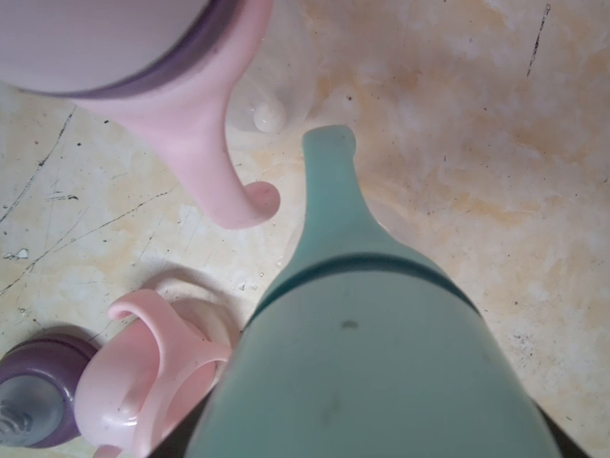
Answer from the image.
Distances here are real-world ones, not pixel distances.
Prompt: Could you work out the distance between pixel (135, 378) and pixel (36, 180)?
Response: 133 millimeters

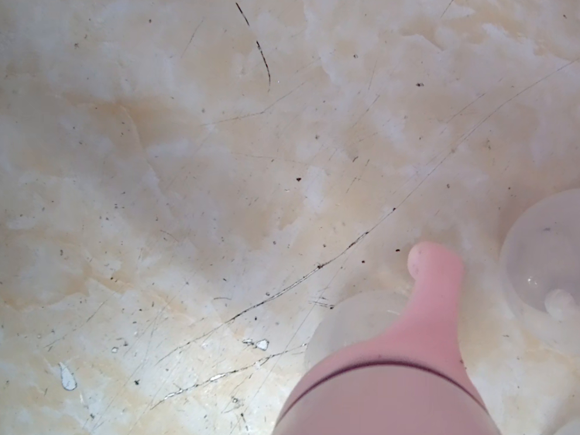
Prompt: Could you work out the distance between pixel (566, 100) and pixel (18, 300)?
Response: 351 millimeters

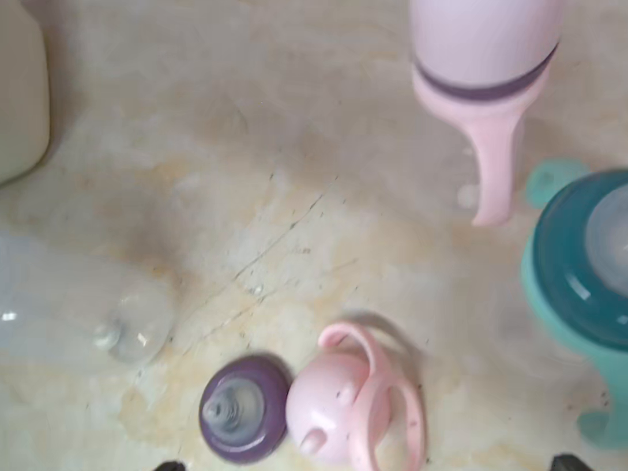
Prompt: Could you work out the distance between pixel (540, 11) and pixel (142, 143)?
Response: 361 millimeters

